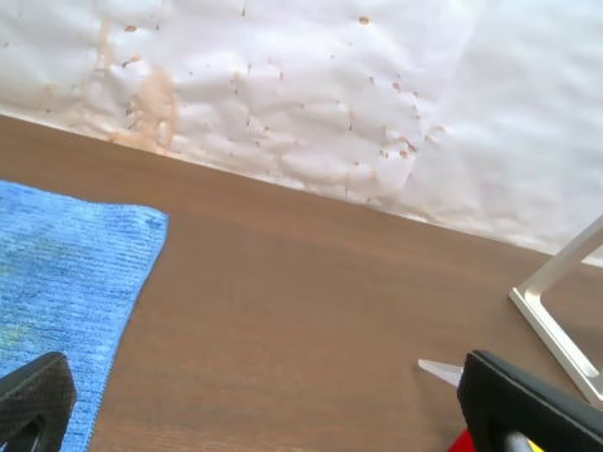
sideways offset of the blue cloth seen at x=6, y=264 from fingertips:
left 222 millimetres
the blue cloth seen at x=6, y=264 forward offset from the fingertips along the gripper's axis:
203 millimetres
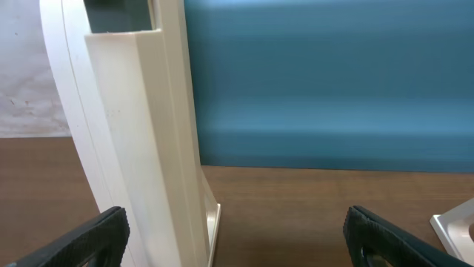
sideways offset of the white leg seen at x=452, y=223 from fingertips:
right 233 millimetres
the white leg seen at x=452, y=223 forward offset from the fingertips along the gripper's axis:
116 millimetres
